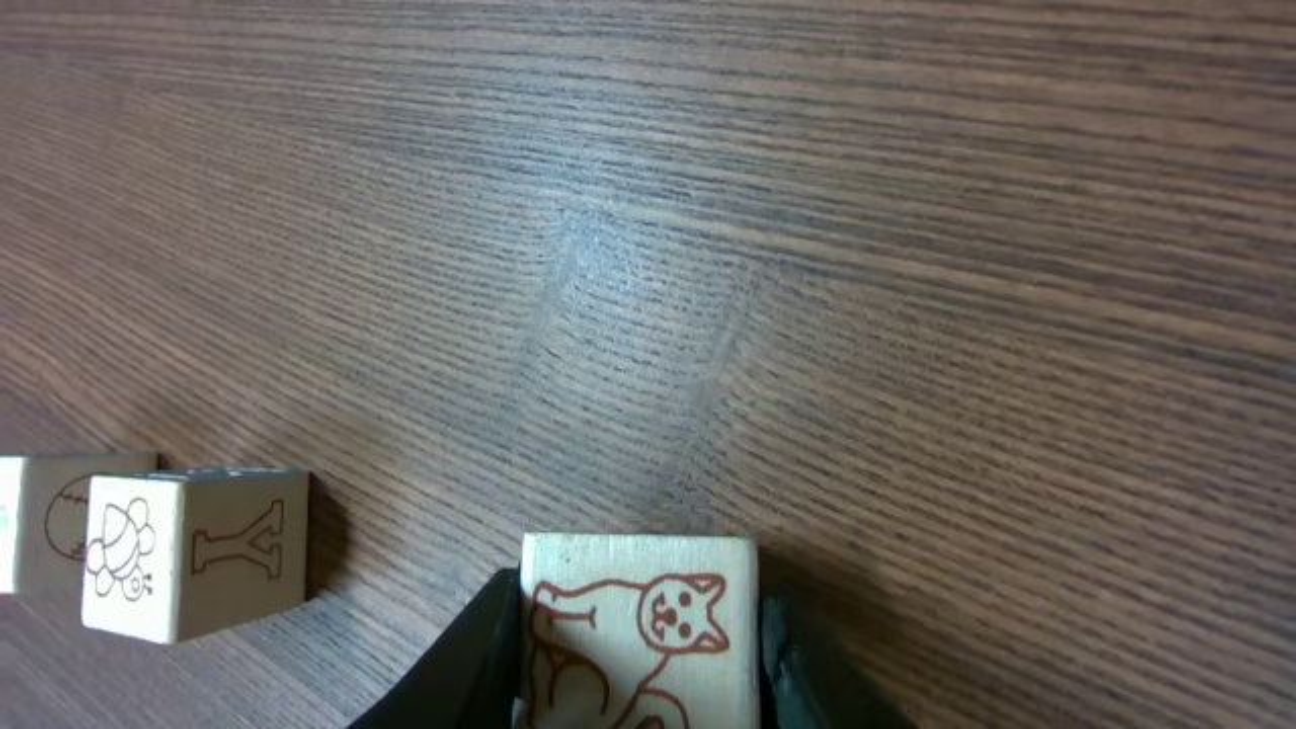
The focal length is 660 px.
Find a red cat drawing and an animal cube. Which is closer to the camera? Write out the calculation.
Red cat drawing: pixel (618, 626), depth ≈ 8.5 cm
Animal cube: pixel (195, 537), depth ≈ 12.4 cm
Comparison: 8.5 < 12.4
Answer: red cat drawing
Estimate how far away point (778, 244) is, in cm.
11.1
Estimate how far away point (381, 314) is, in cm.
14.5
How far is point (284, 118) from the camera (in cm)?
16.4
